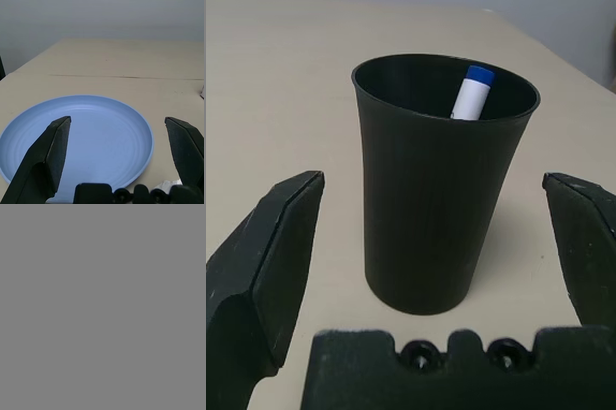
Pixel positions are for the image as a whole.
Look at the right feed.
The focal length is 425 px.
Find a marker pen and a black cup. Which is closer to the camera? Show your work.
Marker pen: pixel (472, 92), depth ≈ 21.0 cm
Black cup: pixel (441, 179), depth ≈ 16.9 cm
Compare the depths: 16.9 < 21.0
Closer to the camera: black cup
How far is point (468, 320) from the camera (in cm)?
21.5
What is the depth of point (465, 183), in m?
0.173
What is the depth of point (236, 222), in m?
0.268
